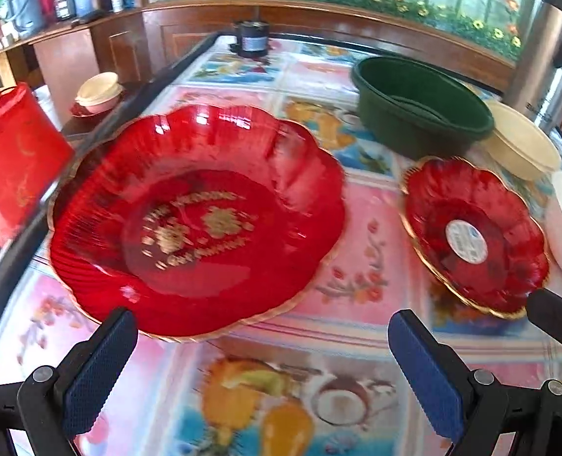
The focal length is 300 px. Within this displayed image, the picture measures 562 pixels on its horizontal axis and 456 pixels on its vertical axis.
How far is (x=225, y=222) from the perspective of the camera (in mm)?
221

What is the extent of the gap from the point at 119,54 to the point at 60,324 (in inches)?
53.79

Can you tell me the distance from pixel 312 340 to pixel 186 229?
0.118 meters

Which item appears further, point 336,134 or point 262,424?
point 336,134

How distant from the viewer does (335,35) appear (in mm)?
1023

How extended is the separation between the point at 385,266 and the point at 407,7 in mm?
1227

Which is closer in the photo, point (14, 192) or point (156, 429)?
point (156, 429)

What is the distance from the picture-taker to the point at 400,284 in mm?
202

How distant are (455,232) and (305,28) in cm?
111.5

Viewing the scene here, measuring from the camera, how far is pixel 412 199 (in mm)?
223

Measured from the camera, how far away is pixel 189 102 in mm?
336

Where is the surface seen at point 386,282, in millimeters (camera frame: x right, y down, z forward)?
(74, 38, 202)

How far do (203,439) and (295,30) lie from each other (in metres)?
1.274

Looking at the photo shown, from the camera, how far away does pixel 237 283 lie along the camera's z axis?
190 millimetres

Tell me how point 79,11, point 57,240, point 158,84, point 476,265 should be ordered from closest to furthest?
point 57,240, point 476,265, point 158,84, point 79,11

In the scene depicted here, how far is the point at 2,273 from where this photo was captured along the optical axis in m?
0.167

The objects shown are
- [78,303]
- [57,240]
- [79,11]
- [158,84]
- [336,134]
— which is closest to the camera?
[78,303]

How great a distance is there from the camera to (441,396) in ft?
0.218

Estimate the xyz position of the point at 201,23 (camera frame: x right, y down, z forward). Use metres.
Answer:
(-0.319, -0.853, 1.025)

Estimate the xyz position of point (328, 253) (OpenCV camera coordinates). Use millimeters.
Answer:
(25, 14, 159)

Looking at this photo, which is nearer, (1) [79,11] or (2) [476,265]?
(2) [476,265]

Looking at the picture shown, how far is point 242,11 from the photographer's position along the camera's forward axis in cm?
97.8

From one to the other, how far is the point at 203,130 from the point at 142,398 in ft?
0.666
